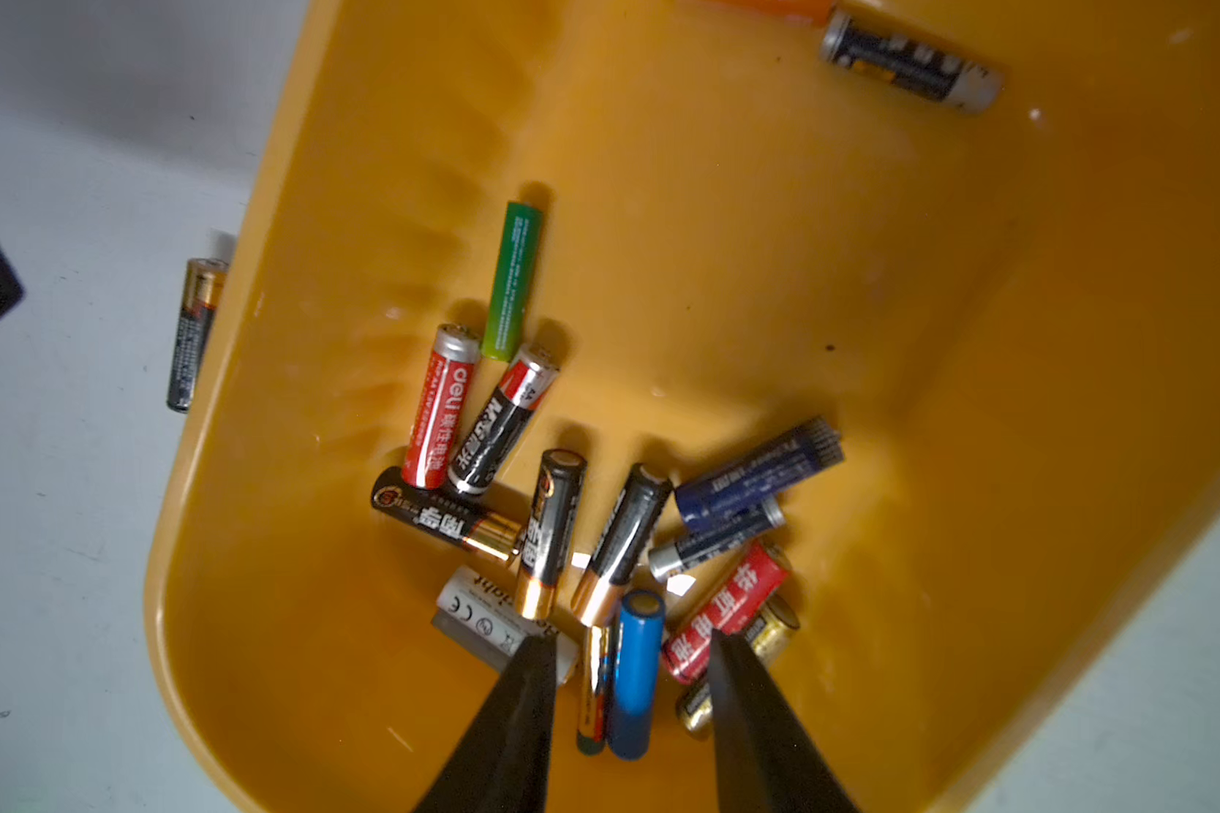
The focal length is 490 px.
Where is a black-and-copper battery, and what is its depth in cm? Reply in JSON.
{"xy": [204, 281], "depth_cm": 15.2}
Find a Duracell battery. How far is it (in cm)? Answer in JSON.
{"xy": [648, 488], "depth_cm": 14.2}
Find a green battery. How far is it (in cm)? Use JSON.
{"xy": [521, 216], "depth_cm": 13.5}
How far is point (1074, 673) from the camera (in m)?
0.081
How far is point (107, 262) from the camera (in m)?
0.167
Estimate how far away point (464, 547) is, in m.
0.152
